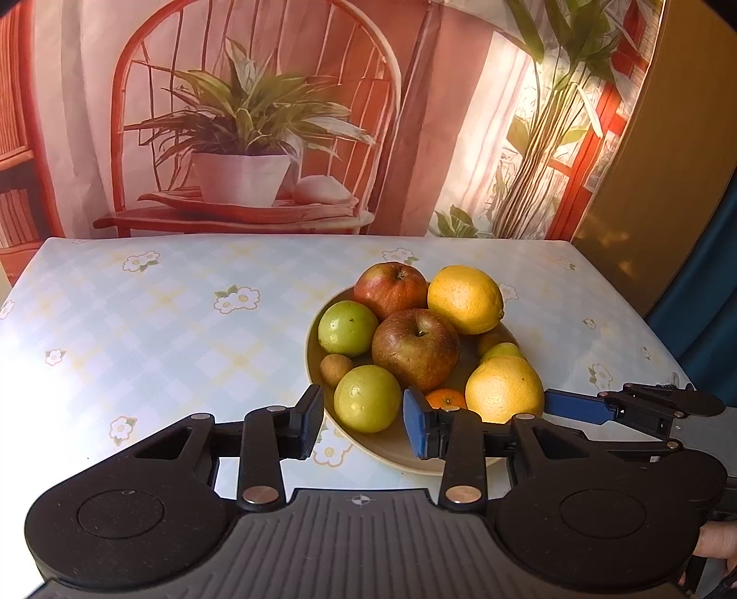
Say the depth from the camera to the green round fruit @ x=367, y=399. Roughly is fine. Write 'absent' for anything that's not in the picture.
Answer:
22 centimetres.
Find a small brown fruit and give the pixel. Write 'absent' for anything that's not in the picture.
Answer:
x=335, y=369
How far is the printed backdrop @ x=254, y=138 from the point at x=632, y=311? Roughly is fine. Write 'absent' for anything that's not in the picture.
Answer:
65 centimetres.
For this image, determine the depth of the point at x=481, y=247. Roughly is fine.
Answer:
48 centimetres.
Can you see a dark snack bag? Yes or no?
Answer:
No.
